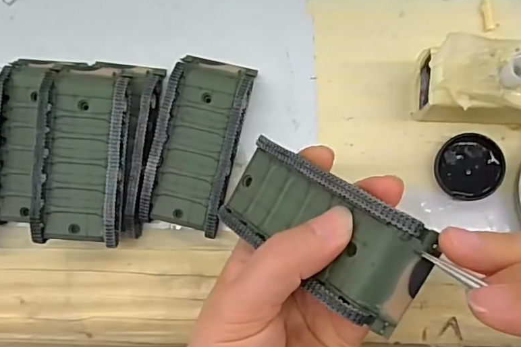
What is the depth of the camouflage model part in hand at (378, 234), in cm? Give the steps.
Opposite edges: (235, 187), (419, 290)
Actual size ≈ 8.6 cm
Size in pixels = √((419 - 235)² + (290 - 187)²) = 211 px
Focal length ≈ 480 px
Depth = focal length · actual size / size in pixels = 480 · 8.6 / 211 = 19.6 cm
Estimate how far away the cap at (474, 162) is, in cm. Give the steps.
Opposite edges: (433, 166), (506, 166)
Actual size ≈ 4.0 cm
Size in pixels = 506 - 433 = 73 px
Depth = focal length · actual size / size in pixels = 480 · 4.0 / 73 = 26.3 cm
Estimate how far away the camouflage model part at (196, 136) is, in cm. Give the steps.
Opposite edges: (213, 61), (173, 225)
Actual size ≈ 9.5 cm
Size in pixels = √((213 - 173)² + (225 - 61)²) = 169 px
Depth = focal length · actual size / size in pixels = 480 · 9.5 / 169 = 27.0 cm
